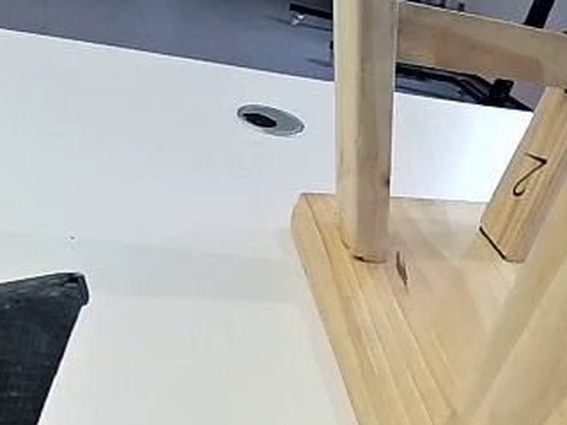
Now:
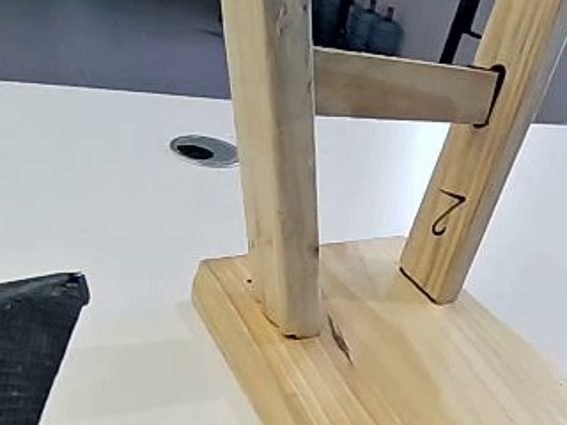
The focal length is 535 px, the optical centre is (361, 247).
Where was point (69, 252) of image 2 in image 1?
[141, 198]
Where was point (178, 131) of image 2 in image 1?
[246, 100]
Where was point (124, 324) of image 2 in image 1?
[186, 267]
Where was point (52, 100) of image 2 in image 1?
[133, 63]
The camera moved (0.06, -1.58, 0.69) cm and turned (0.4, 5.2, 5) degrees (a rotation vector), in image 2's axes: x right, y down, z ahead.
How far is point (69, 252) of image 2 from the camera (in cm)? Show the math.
Same point in image 1: (141, 198)
Lens distortion: small
Corrected for the turn = (141, 198) rotated by (-0.4, -5.2, -5) degrees = (79, 222)
Shift in y = 222 - 252 = -30 px
Pixels from centre = 222 - 247 = -25 px
Depth = (focal length * move down - pixels from centre * move ahead) / shift = (535 * (-1.58) - (-25) * 0.69) / (-30) = (-845.3 - (-17.25)) / (-30) = -828.05 / (-30) = 27.6 cm
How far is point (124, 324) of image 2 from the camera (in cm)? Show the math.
Same point in image 1: (186, 267)
Lens distortion: small
Corrected for the turn = (186, 267) rotated by (-0.4, -5.2, -5) degrees = (133, 289)
Shift in y = 289 - 324 = -35 px
Pixels from centre = 289 - 247 = 42 px
Depth = (focal length * move down - pixels from centre * move ahead) / shift = (535 * (-1.58) - 42 * 0.69) / (-35) = (-845.3 - 28.98) / (-35) = -874.28 / (-35) = 25.0 cm
